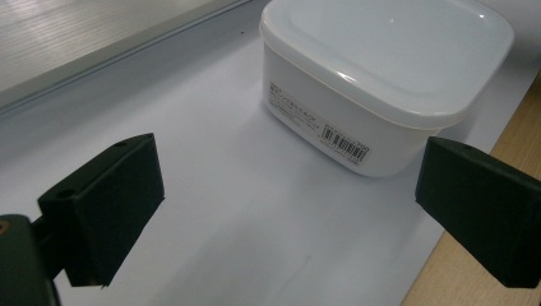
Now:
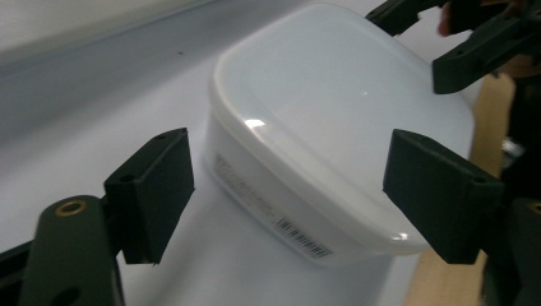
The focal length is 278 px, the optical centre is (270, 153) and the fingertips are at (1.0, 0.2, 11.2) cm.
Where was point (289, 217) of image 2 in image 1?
[329, 122]
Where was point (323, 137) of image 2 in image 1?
[354, 49]
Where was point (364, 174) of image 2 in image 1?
[394, 74]
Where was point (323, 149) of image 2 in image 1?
[354, 57]
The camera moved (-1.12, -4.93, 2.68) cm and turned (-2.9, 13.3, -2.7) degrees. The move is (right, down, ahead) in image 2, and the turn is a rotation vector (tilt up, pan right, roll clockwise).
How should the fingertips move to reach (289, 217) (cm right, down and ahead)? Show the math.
In image 1: (329, 122)
Lens distortion: small
Corrected for the turn = (329, 122) rotated by (2.9, -13.3, 2.7) degrees = (265, 110)
Parallax in y = 110 - 217 = -107 px
Pixels from centre = 110 - 153 = -43 px
Depth = (focal length * move down - pixels from centre * move ahead) / parallax = (278 * (-4.93) - (-43) * 2.68) / (-107) = (-1370.54 - (-115.24)) / (-107) = -1255.3 / (-107) = 11.7 cm
Right of the camera = (x - centre x) * depth / focal length = (289 - 270) * 11.7 / 278 = 0.8 cm
Down from the camera = (y - centre y) * depth / focal length = (217 - 153) * 11.7 / 278 = 2.7 cm
Offset = (right, down, depth) - fingertips = (0.8, 2.7, 11.7) - (1.0, 0.2, 11.2) = (-0.2, 2.5, 0.5) cm
Would the fingertips close on that exact spot? no
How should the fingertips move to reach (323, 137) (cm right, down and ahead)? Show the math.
In image 1: (354, 49)
Lens distortion: small
Corrected for the turn = (354, 49) rotated by (2.9, -13.3, 2.7) degrees = (293, 40)
Parallax in y = 40 - 137 = -97 px
Pixels from centre = 40 - 153 = -113 px
Depth = (focal length * move down - pixels from centre * move ahead) / parallax = (278 * (-4.93) - (-113) * 2.68) / (-97) = (-1370.54 - (-302.84)) / (-97) = -1067.7 / (-97) = 11.0 cm
Right of the camera = (x - centre x) * depth / focal length = (323 - 270) * 11.0 / 278 = 2.1 cm
Down from the camera = (y - centre y) * depth / focal length = (137 - 153) * 11.0 / 278 = -0.6 cm
Offset = (right, down, depth) - fingertips = (2.1, -0.6, 11.0) - (1.0, 0.2, 11.2) = (1.1, -0.8, -0.2) cm
Would the fingertips close on that exact spot? yes
